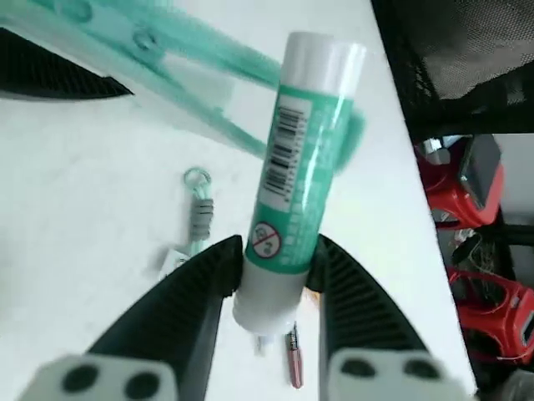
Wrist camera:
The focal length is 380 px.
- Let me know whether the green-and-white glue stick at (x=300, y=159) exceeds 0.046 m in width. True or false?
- false
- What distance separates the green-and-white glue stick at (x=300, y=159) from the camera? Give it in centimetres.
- Roughly 11.0 cm from the viewpoint.
